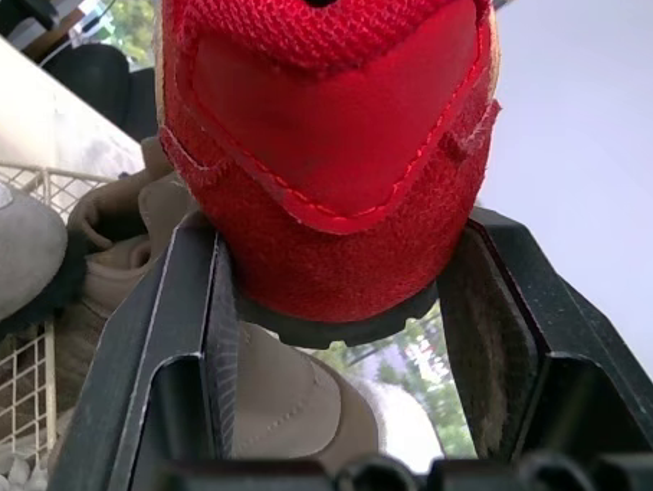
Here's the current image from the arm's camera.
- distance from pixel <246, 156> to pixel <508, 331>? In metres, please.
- About 0.04 metres.
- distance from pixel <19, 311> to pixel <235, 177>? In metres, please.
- About 0.20 metres.
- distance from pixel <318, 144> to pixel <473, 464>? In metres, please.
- About 0.04 metres.
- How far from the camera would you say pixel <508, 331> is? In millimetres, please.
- About 71 millimetres.
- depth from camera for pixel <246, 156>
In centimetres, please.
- About 7 centimetres.
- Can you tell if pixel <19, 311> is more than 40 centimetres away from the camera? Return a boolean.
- False
